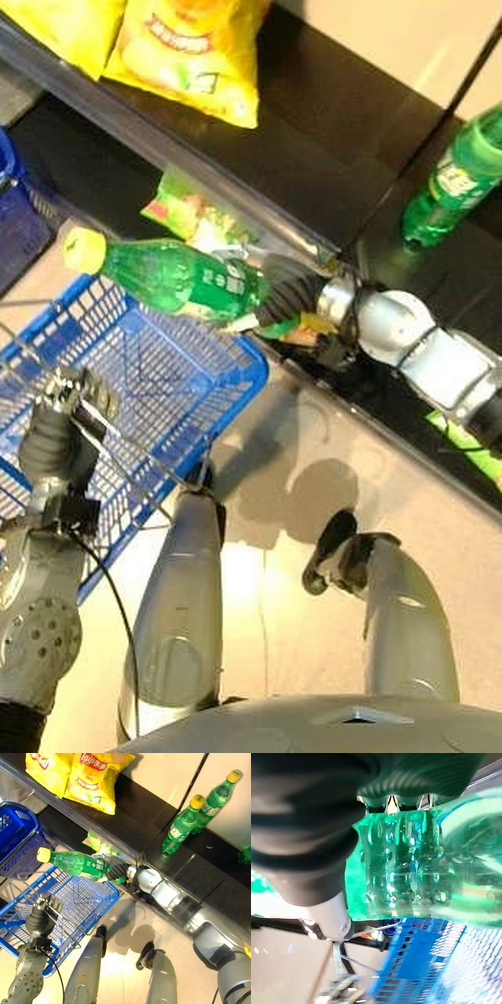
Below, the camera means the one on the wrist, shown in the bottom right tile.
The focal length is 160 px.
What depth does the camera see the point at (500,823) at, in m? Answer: approx. 0.085 meters
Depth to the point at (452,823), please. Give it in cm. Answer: approx. 9.2 centimeters
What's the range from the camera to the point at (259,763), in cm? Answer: approx. 3.7 centimeters
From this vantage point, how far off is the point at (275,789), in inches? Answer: approx. 1.6 inches
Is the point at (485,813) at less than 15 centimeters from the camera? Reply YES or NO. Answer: YES
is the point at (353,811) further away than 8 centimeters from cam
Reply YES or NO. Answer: NO
